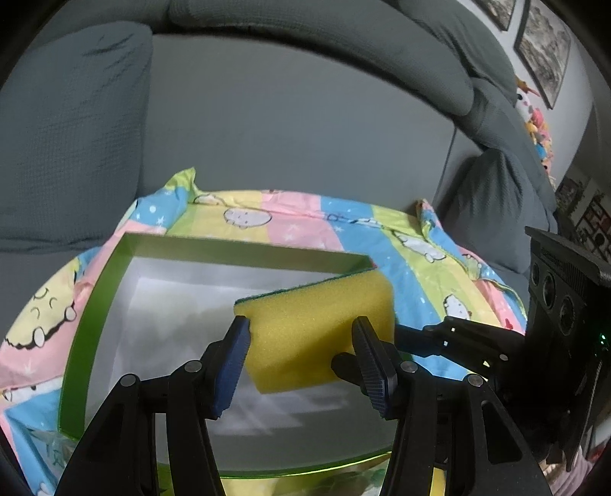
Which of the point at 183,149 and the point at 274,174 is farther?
the point at 274,174

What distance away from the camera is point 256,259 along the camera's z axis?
0.787 feet

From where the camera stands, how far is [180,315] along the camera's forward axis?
220 millimetres

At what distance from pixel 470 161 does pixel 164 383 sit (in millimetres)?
811

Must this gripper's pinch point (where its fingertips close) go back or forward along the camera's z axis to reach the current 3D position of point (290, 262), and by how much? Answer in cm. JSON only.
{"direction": "forward", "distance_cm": 11.9}

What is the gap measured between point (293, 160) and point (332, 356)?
1.294ft

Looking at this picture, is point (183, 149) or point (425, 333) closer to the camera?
point (425, 333)

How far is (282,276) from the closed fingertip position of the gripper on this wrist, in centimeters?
13.4

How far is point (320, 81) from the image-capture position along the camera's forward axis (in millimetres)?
350

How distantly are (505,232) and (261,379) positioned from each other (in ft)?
2.18

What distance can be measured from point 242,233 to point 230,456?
0.29 m

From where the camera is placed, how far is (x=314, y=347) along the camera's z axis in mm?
120

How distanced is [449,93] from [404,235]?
0.38 metres

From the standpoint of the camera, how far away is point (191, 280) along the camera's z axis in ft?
0.80

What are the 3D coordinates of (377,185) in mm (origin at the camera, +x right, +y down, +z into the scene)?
(169, -174, 502)

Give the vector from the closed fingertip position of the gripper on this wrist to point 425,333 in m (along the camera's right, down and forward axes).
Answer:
(0.083, 0.014, 0.008)

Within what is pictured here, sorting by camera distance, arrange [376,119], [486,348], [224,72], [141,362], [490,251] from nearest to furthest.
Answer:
[486,348] → [141,362] → [224,72] → [376,119] → [490,251]

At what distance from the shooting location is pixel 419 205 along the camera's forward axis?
542 millimetres

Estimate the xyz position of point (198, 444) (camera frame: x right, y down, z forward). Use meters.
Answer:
(-0.026, 0.046, 0.041)

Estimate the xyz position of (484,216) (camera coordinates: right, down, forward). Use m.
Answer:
(0.460, -0.112, 0.463)

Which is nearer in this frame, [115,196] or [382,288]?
[382,288]

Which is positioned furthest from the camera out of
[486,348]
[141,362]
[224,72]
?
[224,72]

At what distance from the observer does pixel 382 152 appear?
0.46 meters

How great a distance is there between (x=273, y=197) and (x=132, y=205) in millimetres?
257

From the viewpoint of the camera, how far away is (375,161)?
47.0cm

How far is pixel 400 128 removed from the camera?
0.44 meters

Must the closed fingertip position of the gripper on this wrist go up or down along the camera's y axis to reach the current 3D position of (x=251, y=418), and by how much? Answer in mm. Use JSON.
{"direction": "down", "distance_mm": 102}
